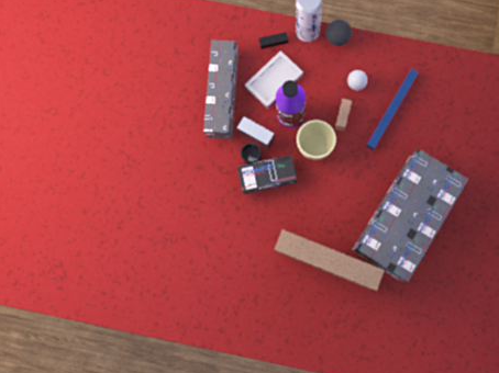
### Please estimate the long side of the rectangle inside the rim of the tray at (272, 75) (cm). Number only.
9.6

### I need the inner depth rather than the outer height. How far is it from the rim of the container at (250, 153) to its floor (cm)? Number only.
1.8

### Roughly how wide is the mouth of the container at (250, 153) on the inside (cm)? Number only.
3.8

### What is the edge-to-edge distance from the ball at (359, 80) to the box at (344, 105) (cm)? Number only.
3.0

